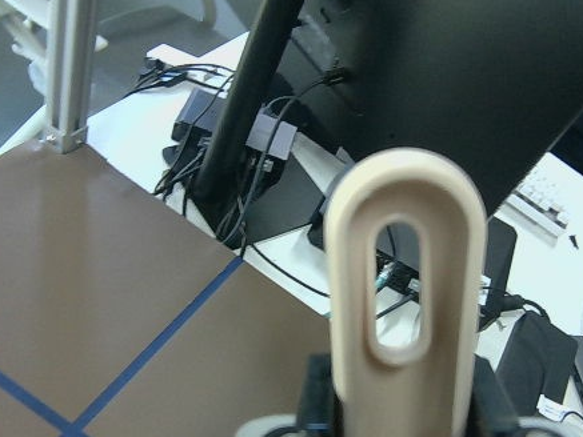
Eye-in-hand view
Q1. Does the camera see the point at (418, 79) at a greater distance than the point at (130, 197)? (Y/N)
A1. N.

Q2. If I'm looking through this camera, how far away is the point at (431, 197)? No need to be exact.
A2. 13 cm.

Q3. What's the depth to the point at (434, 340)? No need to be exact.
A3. 14 cm.

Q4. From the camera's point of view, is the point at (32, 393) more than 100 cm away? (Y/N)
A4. N.

